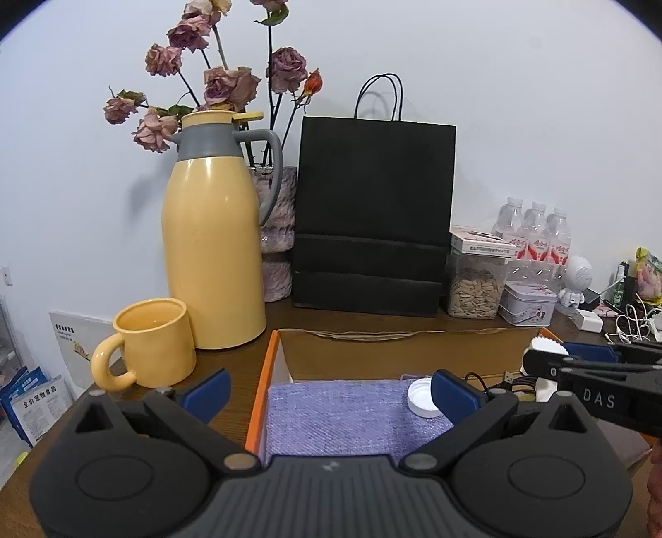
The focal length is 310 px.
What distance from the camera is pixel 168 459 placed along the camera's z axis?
0.05 meters

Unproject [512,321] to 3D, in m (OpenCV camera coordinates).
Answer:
(0.328, 0.041, 0.490)

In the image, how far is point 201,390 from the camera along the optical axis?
110 millimetres

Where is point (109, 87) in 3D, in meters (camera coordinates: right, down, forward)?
(-0.580, -0.551, 0.495)

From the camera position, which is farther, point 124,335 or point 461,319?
point 461,319

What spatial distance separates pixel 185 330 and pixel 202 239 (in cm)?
11.0

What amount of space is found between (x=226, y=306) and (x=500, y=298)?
453 millimetres

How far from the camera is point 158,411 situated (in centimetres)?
7.5

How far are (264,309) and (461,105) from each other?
533 millimetres

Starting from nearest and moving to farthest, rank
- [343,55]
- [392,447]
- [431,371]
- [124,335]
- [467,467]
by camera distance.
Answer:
[467,467] < [392,447] < [124,335] < [431,371] < [343,55]

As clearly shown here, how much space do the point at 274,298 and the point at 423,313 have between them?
266 millimetres

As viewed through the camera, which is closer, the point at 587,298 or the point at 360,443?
the point at 360,443

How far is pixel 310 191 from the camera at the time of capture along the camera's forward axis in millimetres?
478

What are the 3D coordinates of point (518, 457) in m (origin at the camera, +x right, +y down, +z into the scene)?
(0.042, 0.036, 0.053)

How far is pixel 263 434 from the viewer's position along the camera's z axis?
187 millimetres

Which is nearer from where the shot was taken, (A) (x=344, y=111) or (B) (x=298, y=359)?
(B) (x=298, y=359)

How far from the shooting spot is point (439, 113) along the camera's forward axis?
19.43 inches

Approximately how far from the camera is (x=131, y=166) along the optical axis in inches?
22.74

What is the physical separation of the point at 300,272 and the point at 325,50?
45.2 cm

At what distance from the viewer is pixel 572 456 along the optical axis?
0.05 metres

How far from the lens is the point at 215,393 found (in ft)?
0.39

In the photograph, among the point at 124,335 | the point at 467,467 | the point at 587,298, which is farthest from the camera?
the point at 587,298

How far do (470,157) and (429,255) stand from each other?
242mm
